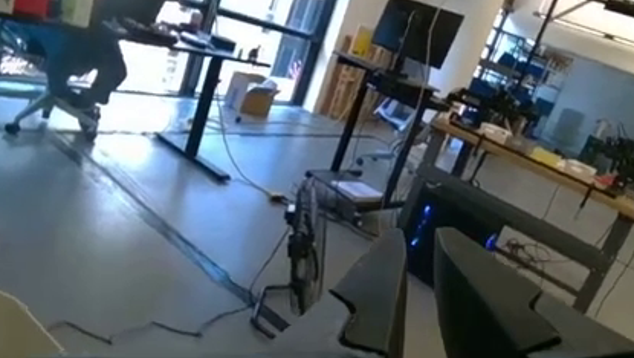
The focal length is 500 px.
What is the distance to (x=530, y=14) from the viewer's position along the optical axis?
4.83 meters

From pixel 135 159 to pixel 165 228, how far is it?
811 mm

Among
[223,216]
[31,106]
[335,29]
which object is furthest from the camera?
[335,29]

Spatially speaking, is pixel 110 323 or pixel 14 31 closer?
pixel 110 323

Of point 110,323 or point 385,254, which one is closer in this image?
point 385,254

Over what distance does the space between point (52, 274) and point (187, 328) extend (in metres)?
0.54

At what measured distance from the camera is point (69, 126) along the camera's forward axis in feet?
10.83

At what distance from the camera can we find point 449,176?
112.37 inches

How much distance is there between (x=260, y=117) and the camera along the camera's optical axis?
4.89 meters

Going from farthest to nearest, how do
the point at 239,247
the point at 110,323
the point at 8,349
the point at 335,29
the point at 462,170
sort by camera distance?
the point at 335,29
the point at 462,170
the point at 239,247
the point at 110,323
the point at 8,349

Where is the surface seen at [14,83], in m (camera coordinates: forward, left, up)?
(3.320, 1.885, 0.605)

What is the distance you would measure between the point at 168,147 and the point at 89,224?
47.10 inches

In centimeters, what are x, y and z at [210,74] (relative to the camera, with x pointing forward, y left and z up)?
(316.2, 65.5, 65.6)

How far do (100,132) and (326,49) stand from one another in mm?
2679

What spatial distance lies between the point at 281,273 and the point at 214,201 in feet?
2.42

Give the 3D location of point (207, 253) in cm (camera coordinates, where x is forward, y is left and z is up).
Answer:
(235.8, 49.3, -33.7)

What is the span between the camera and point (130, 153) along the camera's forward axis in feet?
10.40

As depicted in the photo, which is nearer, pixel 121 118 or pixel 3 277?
pixel 3 277

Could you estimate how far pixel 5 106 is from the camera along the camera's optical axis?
3.20 meters

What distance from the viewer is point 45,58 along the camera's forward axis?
272.0cm

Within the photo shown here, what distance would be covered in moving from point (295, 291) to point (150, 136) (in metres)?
2.10

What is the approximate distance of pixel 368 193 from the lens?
3.38 metres

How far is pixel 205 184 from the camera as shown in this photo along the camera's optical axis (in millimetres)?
3088
